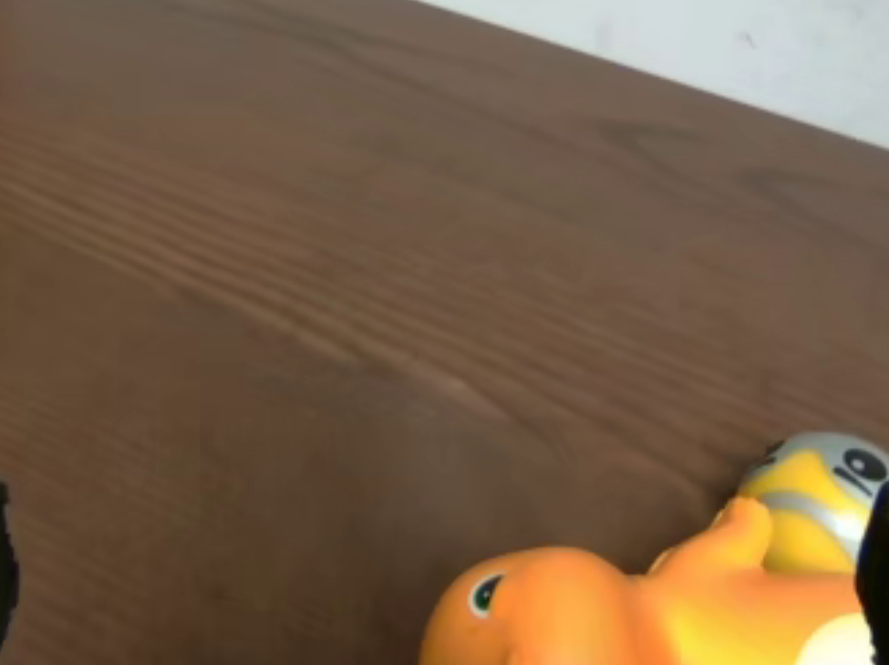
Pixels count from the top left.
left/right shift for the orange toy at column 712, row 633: 69mm right
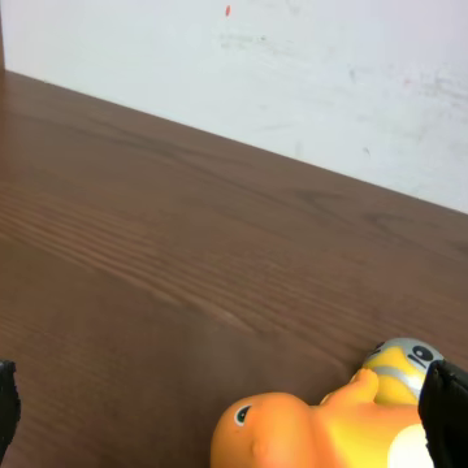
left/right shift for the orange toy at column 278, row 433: 31mm right
